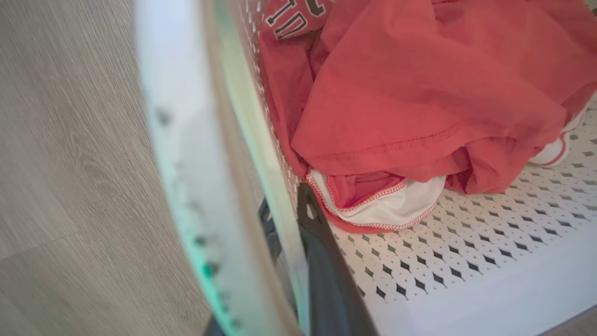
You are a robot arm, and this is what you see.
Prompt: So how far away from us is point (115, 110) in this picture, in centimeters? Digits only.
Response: 28.4

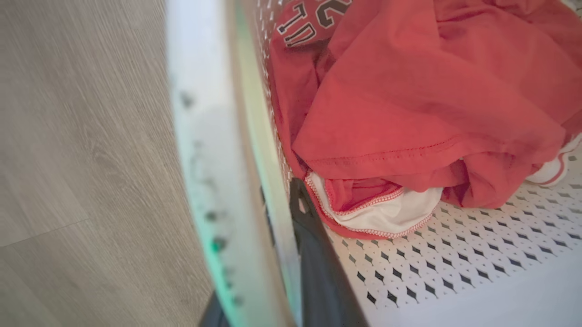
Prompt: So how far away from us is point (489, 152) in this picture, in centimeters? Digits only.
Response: 14.0

